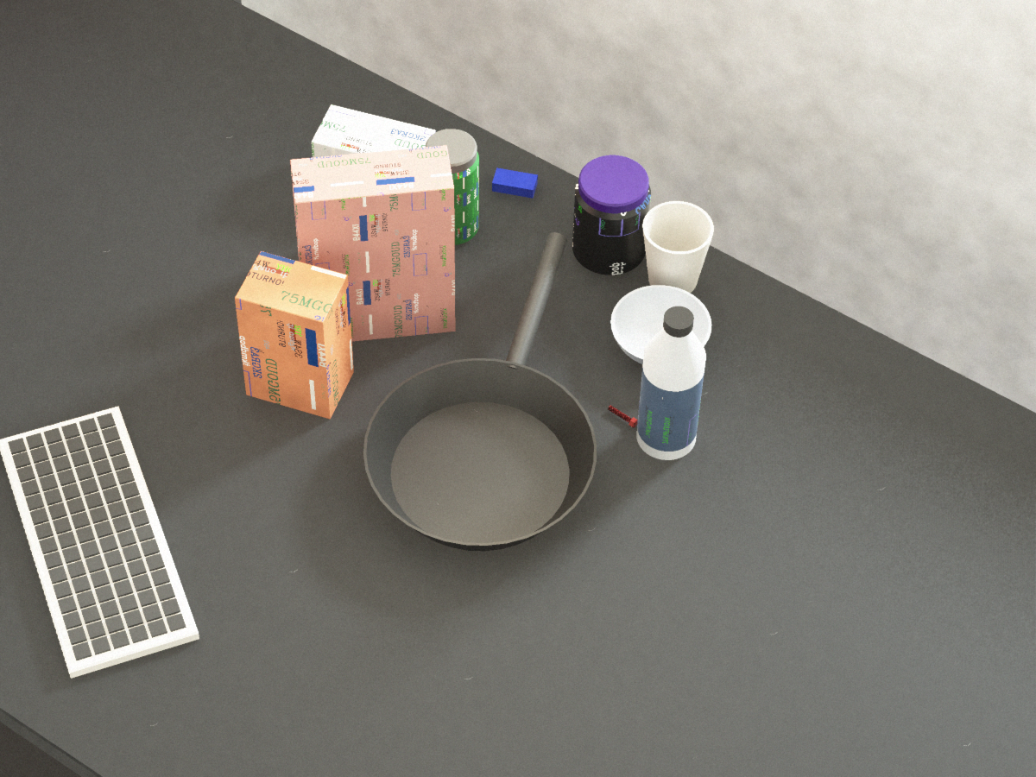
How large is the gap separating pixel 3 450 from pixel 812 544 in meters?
0.842

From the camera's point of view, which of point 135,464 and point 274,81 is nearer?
point 135,464

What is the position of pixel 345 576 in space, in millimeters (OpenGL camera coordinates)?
(-174, -189, -2416)

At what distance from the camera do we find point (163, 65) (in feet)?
9.391

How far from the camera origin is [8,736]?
3320 mm

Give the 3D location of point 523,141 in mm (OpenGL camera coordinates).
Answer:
(8, 341, -3307)

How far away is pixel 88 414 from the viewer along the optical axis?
2.521m

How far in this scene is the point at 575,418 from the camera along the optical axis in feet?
8.205

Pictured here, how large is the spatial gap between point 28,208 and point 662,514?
817 mm

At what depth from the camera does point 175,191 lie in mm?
2737

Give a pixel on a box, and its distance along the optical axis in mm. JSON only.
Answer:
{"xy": [382, 236], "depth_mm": 2476}

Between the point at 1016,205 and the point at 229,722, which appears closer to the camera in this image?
the point at 229,722

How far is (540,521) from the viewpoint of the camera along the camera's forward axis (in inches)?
96.71

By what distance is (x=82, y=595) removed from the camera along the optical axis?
237.7 cm

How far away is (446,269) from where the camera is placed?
2.532 meters

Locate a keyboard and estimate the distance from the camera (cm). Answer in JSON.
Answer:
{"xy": [97, 542], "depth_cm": 241.9}

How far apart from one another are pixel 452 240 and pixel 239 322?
0.237 meters

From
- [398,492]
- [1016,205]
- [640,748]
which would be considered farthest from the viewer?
[1016,205]

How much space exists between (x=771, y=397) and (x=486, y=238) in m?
0.379
